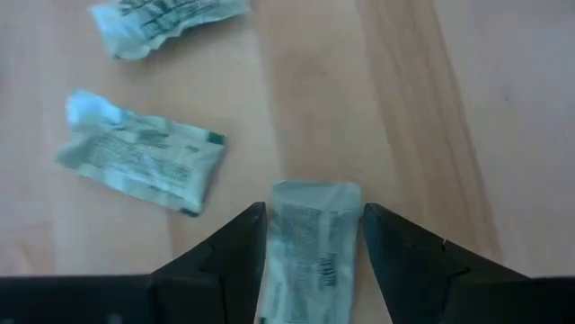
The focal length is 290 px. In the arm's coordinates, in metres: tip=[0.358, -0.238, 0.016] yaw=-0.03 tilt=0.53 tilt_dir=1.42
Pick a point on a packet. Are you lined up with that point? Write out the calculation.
Packet: pixel (314, 202)
Where the gripper would land: (316, 215)
Offset right in the picture ≈ -0.001 m
Offset up in the picture ≈ 0.005 m
Picture right, in the arm's axes = (cos(yaw), sin(yaw)) = (cos(-0.03), sin(-0.03)) = (1.000, -0.030)
Picture up, in the arm's axes = (-sin(yaw), cos(yaw)) = (0.030, 1.000)
Move = offset right × picture right + offset up × picture up = -0.001 × (1.000, -0.030) + 0.005 × (0.030, 1.000) = (-0.001, 0.005) m
New position = tip + move = (0.358, -0.238) + (-0.001, 0.005) = (0.357, -0.233) m
Length of the move = √((-0.001)² + 0.005²) = 0.005 m
Lined up (within 0.02 m)? 0.005 < 0.02, so yes
